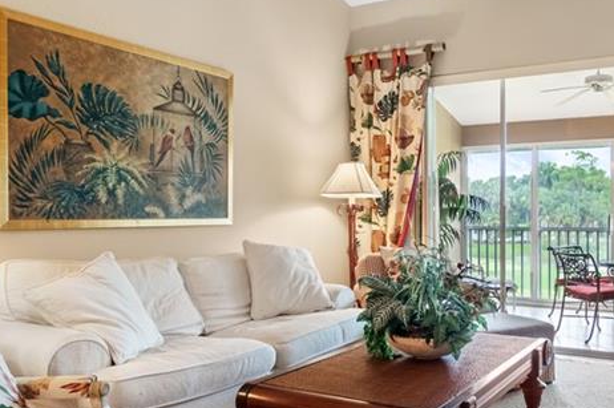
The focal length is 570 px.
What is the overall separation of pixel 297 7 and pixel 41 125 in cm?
239

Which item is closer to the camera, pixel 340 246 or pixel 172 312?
pixel 172 312

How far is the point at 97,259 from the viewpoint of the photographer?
3.14 meters

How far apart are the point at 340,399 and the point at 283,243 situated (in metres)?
2.81

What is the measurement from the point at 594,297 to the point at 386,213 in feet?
6.38

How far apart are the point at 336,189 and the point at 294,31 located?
1.36m

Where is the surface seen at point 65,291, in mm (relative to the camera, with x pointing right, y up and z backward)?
(-1060, -407, -2862)

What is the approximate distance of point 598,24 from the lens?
4115 mm

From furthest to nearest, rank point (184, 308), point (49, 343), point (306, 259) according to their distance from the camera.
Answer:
point (306, 259) → point (184, 308) → point (49, 343)

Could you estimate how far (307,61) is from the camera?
16.6ft

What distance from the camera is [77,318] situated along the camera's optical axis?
2.80 metres

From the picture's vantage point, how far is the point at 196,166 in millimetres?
4123

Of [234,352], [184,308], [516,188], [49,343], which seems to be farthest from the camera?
[516,188]

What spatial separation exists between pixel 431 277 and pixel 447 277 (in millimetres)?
138

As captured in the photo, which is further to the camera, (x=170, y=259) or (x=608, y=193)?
(x=608, y=193)

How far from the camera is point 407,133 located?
5054 mm

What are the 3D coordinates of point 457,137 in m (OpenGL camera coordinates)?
(1.45, 0.63, -5.30)

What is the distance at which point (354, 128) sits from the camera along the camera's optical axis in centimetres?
547

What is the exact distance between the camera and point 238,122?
4.46 meters

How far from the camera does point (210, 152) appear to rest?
422 centimetres

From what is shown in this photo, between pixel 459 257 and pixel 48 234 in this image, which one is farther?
pixel 459 257

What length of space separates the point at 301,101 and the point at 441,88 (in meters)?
1.25

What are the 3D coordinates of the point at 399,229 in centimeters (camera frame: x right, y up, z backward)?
(85, -23, -505)
